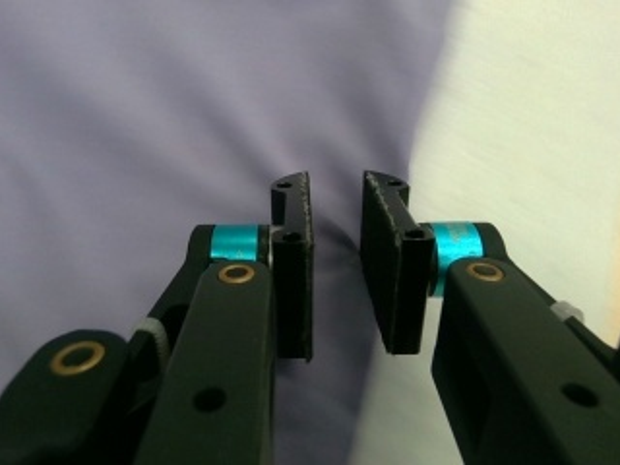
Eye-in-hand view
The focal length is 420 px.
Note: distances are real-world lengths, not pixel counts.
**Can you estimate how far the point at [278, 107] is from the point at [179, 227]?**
approx. 5.0 centimetres

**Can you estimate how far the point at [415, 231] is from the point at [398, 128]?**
approx. 5.9 centimetres

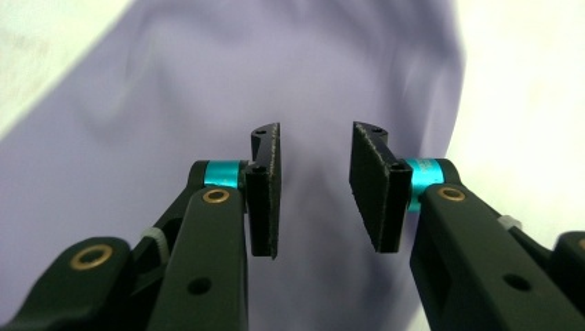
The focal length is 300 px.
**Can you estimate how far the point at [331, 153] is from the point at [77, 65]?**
approx. 16.4 centimetres

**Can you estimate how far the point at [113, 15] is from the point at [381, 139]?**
approx. 19.9 centimetres

